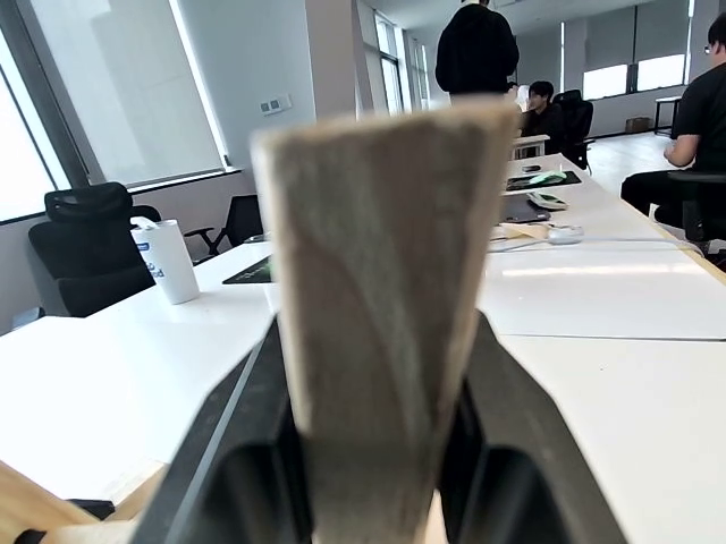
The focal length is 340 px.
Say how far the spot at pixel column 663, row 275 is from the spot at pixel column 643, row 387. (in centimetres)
24.5 cm
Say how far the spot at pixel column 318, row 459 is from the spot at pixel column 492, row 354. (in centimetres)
3.8 cm
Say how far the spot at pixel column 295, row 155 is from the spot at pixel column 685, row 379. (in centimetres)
38.8 cm
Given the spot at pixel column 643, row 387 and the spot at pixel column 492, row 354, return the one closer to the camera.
the spot at pixel column 492, row 354
